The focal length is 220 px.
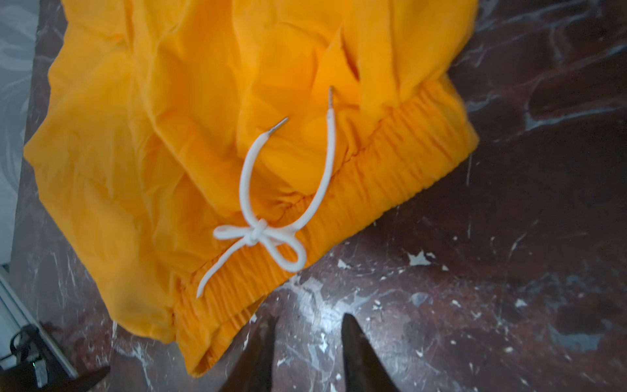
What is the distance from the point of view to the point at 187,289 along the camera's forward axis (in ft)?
0.556

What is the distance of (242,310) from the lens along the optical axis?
0.153m

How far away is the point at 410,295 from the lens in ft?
0.462

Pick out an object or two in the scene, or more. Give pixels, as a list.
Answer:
- white drawstring bow [268,234]

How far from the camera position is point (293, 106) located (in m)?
0.143

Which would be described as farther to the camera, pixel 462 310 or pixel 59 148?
pixel 59 148

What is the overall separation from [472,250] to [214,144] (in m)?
0.182

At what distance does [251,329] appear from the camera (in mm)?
192

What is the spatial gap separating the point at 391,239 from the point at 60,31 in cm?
58.6

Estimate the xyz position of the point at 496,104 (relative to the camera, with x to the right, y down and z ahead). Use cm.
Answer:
(10.8, -4.9, 12.4)

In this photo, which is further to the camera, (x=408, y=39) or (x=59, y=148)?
(x=59, y=148)

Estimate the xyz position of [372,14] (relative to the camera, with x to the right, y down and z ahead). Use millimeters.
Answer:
(37, -94, 122)

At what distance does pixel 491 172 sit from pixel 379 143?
6.5cm

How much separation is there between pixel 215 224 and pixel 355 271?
0.358ft

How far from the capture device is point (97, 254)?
26.4cm

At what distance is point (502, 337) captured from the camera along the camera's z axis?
121 millimetres

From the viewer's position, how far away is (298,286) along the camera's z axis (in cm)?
17.4

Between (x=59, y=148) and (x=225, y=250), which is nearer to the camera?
(x=225, y=250)
